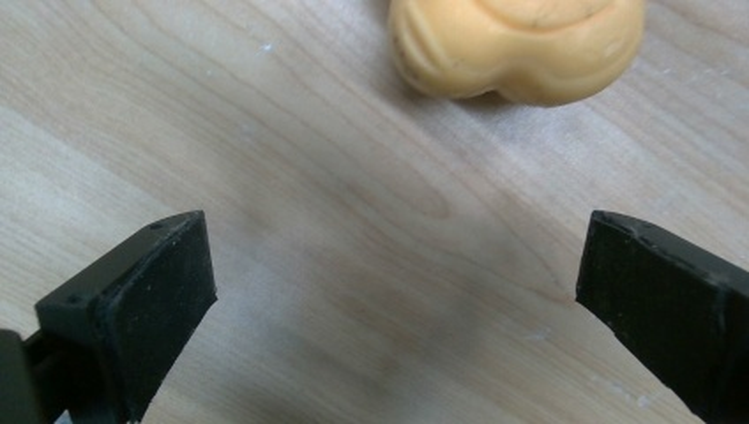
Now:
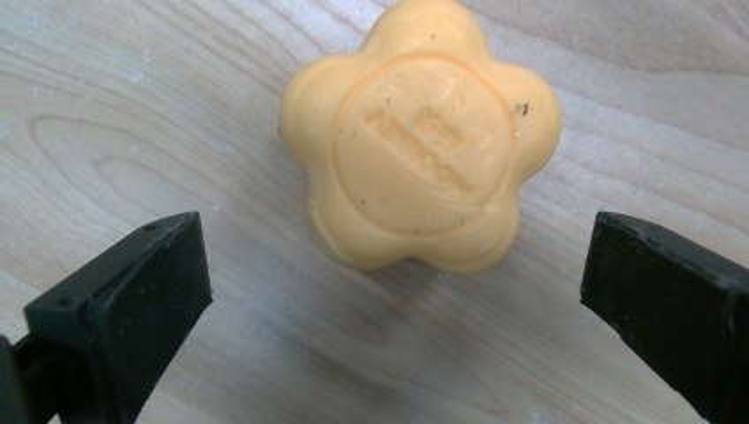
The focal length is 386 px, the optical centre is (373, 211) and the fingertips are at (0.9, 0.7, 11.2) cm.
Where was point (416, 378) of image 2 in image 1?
[478, 260]
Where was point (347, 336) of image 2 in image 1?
[406, 206]
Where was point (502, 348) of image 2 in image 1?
[573, 229]
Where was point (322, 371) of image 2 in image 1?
[375, 247]
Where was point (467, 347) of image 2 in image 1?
[536, 225]
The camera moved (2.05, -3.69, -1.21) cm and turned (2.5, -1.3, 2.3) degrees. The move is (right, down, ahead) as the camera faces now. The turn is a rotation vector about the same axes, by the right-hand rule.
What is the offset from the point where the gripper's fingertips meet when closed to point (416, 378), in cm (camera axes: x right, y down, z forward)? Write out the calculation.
Match in image 1: (478, 260)
Lens distortion: small
Without the rotation = (478, 260) rotated by (-2.5, 1.3, -2.3) degrees = (490, 273)
Shift in y = 273 - 378 = -105 px
Pixels from centre = 273 - 211 = 62 px
Depth = (focal length · move down - pixels from centre · move ahead) / shift = (386 · (-3.69) - 62 · (-1.21)) / (-105) = (-1424.34 - (-75.02)) / (-105) = -1349.32 / (-105) = 12.9 cm
Right of the camera = (x - centre x) · depth / focal length = (416 - 373) · 12.9 / 386 = 1.4 cm
Down from the camera = (y - centre y) · depth / focal length = (378 - 211) · 12.9 / 386 = 5.6 cm
Offset = (right, down, depth) - fingertips = (1.4, 5.6, 12.9) - (0.9, 0.7, 11.2) = (0.5, 4.9, 1.7) cm
Would the fingertips close on that exact spot? no
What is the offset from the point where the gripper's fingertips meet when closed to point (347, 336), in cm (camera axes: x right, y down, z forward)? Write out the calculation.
Match in image 1: (406, 206)
Lens distortion: small
Without the rotation = (406, 206) rotated by (-2.5, 1.3, -2.3) degrees = (415, 221)
Shift in y = 221 - 336 = -115 px
Pixels from centre = 221 - 211 = 10 px
Depth = (focal length · move down - pixels from centre · move ahead) / shift = (386 · (-3.69) - 10 · (-1.21)) / (-115) = (-1424.34 - (-12.1)) / (-115) = -1412.24 / (-115) = 12.3 cm
Right of the camera = (x - centre x) · depth / focal length = (347 - 373) · 12.3 / 386 = -0.8 cm
Down from the camera = (y - centre y) · depth / focal length = (336 - 211) · 12.3 / 386 = 4.0 cm
Offset = (right, down, depth) - fingertips = (-0.8, 4.0, 12.3) - (0.9, 0.7, 11.2) = (-1.7, 3.3, 1.1) cm
Would the fingertips close on that exact spot? no
